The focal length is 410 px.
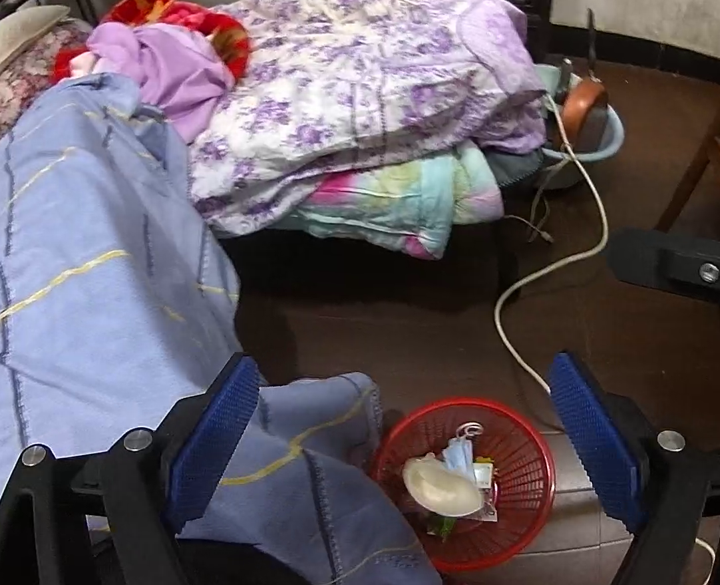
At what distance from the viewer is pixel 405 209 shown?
19.57 inches

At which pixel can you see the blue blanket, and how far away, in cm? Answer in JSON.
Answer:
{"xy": [72, 286], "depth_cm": 20.2}

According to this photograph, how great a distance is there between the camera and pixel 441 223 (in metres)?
0.504

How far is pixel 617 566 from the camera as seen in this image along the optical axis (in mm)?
451

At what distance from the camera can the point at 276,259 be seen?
2.737ft

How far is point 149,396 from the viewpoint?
0.545 ft

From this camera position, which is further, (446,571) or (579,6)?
(579,6)

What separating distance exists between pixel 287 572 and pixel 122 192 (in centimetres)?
29.9

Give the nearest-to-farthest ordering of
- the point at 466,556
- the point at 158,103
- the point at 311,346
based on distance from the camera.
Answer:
1. the point at 466,556
2. the point at 158,103
3. the point at 311,346

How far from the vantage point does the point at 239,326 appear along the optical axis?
0.763 metres

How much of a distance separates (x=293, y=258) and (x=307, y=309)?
0.414 ft

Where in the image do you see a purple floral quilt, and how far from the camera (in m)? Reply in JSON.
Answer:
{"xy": [371, 86], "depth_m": 0.430}

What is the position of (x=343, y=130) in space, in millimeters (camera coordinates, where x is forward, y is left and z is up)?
(443, 22, 183)

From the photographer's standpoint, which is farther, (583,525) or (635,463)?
(583,525)

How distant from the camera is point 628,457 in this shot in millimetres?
63

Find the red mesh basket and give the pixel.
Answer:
[531, 532]

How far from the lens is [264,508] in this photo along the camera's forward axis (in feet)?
0.656

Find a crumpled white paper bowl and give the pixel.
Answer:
(441,489)

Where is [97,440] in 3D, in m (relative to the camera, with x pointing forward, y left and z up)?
(0.156, 0.125, -0.073)

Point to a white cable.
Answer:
(605, 227)

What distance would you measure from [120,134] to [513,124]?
491 millimetres
